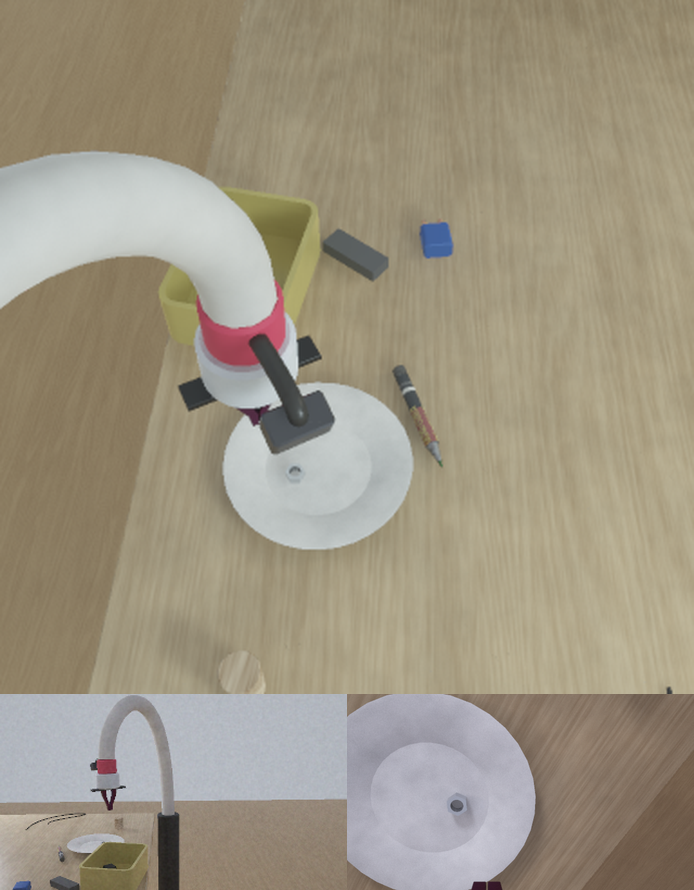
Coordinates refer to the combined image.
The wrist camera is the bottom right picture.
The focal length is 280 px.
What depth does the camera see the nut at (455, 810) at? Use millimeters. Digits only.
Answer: 236
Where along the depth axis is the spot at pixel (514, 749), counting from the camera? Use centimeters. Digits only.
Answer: 22.0
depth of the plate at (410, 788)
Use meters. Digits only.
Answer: 0.230
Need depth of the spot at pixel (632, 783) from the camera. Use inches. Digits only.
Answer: 10.1
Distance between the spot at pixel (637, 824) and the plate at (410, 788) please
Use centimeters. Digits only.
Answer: 123.9
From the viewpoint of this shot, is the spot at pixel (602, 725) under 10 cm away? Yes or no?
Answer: no
